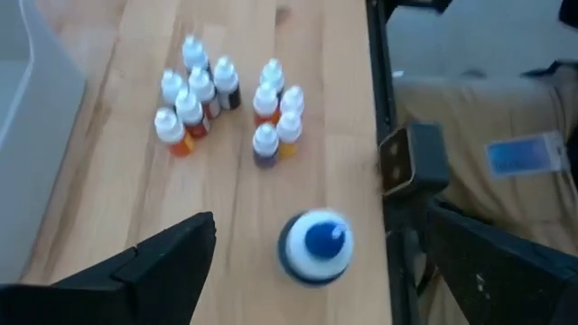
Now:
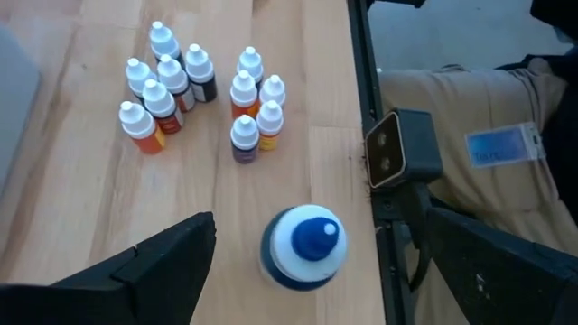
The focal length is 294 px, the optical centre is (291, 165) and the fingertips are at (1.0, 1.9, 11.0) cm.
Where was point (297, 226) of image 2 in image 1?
[309, 228]
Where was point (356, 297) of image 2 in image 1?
[364, 296]
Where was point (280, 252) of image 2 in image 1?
[294, 251]
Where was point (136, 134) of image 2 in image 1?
[168, 140]
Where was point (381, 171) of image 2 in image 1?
[392, 179]
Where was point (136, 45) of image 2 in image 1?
[169, 56]
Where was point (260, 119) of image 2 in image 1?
[280, 128]
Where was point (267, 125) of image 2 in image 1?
[286, 134]
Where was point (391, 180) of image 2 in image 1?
[401, 188]
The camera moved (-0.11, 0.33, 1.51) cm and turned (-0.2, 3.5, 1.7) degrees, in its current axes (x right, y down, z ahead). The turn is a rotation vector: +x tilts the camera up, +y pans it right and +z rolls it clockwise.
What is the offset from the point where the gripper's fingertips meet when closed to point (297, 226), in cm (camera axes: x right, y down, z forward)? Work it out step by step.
Match in image 1: (309, 228)
Lens distortion: small
Without the rotation = (309, 228) rotated by (0.2, -3.5, -1.7) degrees = (293, 227)
Parallax in x = 293 − 297 = -4 px, too small to triangulate
Depth ≈ 10.2 cm
Right of the camera = (x − centre x) × depth / focal length = (297 − 291) × 10.2 / 294 = 0.2 cm
Down from the camera = (y − centre y) × depth / focal length = (226 − 165) × 10.2 / 294 = 2.1 cm
Offset = (right, down, depth) − fingertips = (0.2, 2.1, 10.2) − (1.0, 1.9, 11.0) = (-0.8, 0.2, -0.8) cm
Between the fingers? yes
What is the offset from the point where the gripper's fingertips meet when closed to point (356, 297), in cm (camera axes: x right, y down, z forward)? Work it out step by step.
Match in image 1: (364, 296)
Lens distortion: small
Without the rotation = (364, 296) rotated by (0.2, -3.5, -1.7) degrees = (349, 291)
Parallax in x = 349 − 356 = -7 px, too small to triangulate
Depth ≈ 18.9 cm
Right of the camera = (x − centre x) × depth / focal length = (356 − 291) × 18.9 / 294 = 4.2 cm
Down from the camera = (y − centre y) × depth / focal length = (297 − 165) × 18.9 / 294 = 8.5 cm
Offset = (right, down, depth) − fingertips = (4.2, 8.5, 18.9) − (1.0, 1.9, 11.0) = (3.2, 6.6, 7.9) cm
Between the fingers? no
